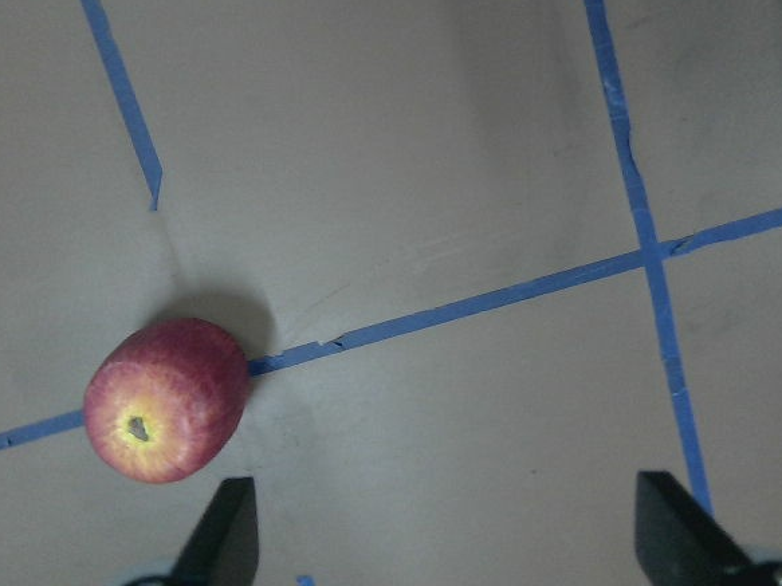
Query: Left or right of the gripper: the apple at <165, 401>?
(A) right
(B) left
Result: (B)
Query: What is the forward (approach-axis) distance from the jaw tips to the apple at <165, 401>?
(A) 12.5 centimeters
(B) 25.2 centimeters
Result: (A)
